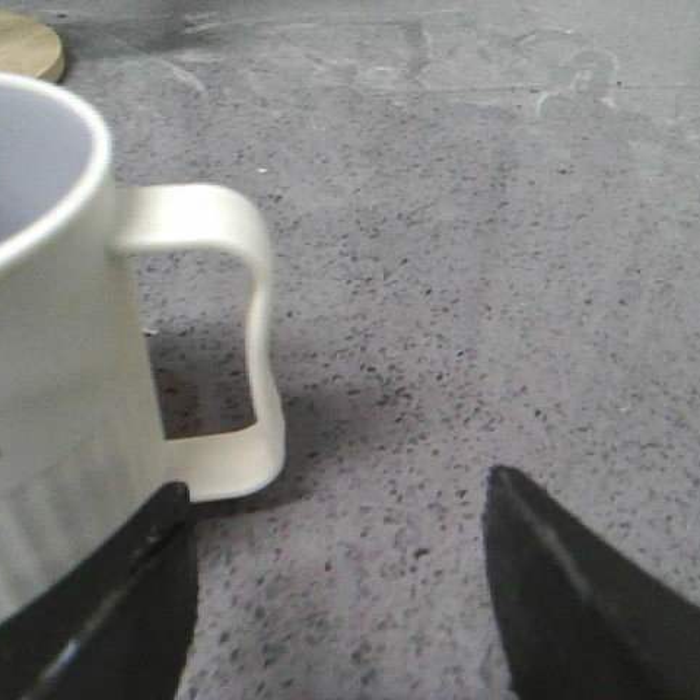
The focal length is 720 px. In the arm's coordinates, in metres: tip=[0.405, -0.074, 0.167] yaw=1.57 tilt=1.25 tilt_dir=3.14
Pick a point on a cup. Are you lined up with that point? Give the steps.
Cup: pixel (18, 441)
Spot straight below the gripper: (351, 674)
Gap right in the image ≈ -0.051 m
Gap up in the image ≈ 0.006 m
Image right, in the arm's axes = (cos(yaw), sin(yaw)) = (cos(1.57), sin(1.57)) = (0.001, 1.000)
Image up, in the arm's axes = (-sin(yaw), cos(yaw)) = (-1.000, 0.001)
Move = gap right · image right + gap up · image up = -0.051 · (0.001, 1.000) + 0.006 · (-1.000, 0.001) = (-0.006, -0.051) m
Target = tip + move = (0.405, -0.074) + (-0.006, -0.051) = (0.399, -0.125) m
Length of the move = √((-0.006)² + (-0.051)²) = 0.051 m
Lined up (within 0.02 m)? 0.051 ≥ 0.02, so no
